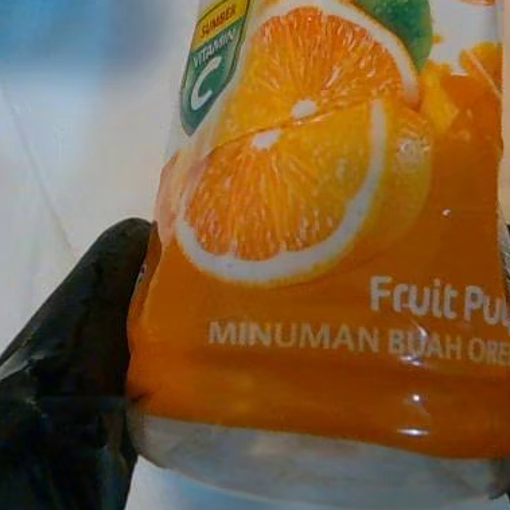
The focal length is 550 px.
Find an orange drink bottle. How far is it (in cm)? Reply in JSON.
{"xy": [331, 326], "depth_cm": 5.9}
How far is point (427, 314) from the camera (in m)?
0.060
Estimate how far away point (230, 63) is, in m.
0.075
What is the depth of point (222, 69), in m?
0.076
